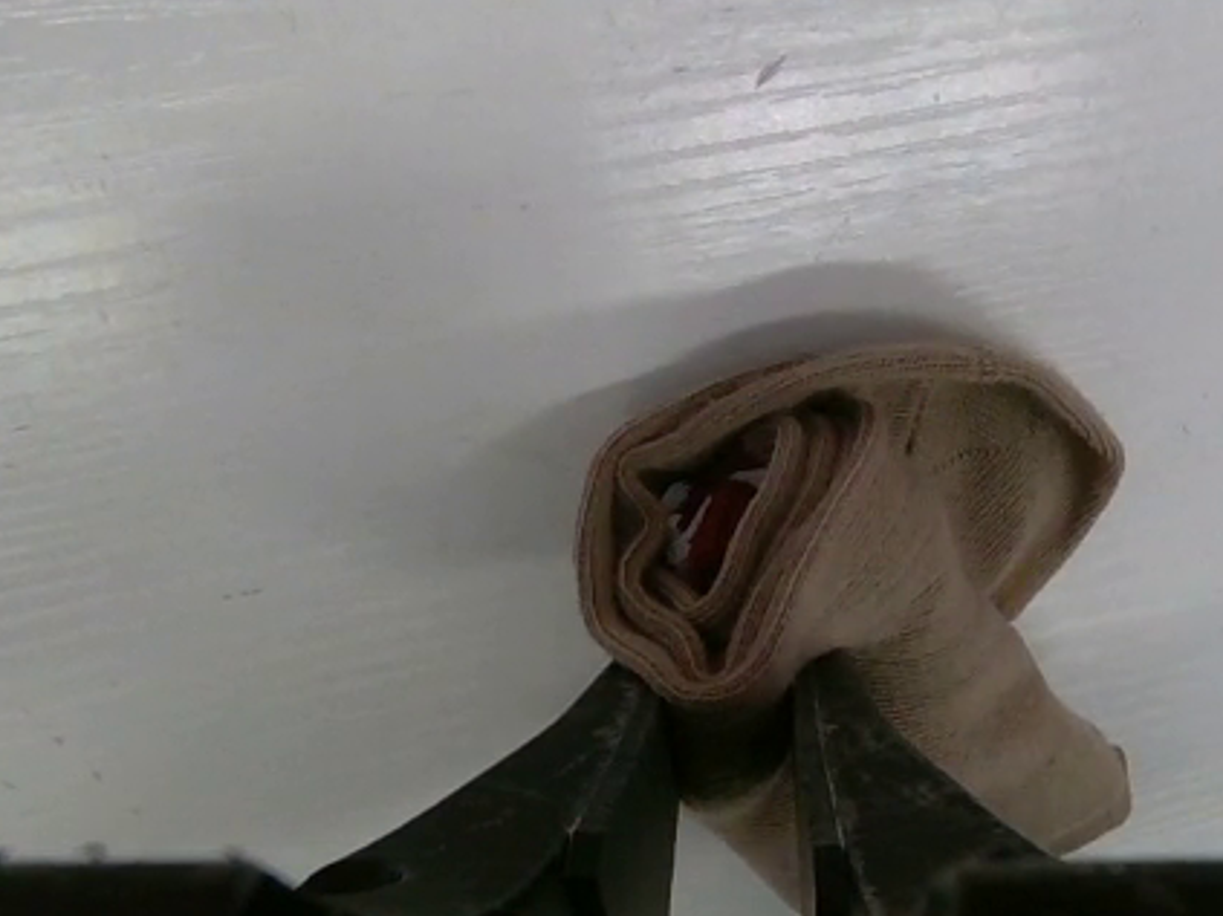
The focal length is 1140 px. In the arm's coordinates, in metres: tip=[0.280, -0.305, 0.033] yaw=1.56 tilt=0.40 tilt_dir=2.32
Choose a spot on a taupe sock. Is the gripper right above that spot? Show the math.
Taupe sock: at (860, 533)
Where the gripper would land: (735, 656)
Offset right in the picture ~ 0.017 m
Offset up in the picture ~ 0.017 m
Picture right, in the arm's axes = (cos(yaw), sin(yaw)) = (cos(1.56), sin(1.56)) = (0.011, 1.000)
Picture up, in the arm's axes = (-sin(yaw), cos(yaw)) = (-1.000, 0.011)
Move = offset right * picture right + offset up * picture up = 0.017 * (0.011, 1.000) + 0.017 * (-1.000, 0.011) = (-0.017, 0.017) m
Goal = tip + move = (0.280, -0.305) + (-0.017, 0.017) = (0.263, -0.288) m
Length of the move = sqrt((-0.017)**2 + 0.017**2) = 0.024 m
Lined up (within 0.02 m)? 0.024 >= 0.02, so no
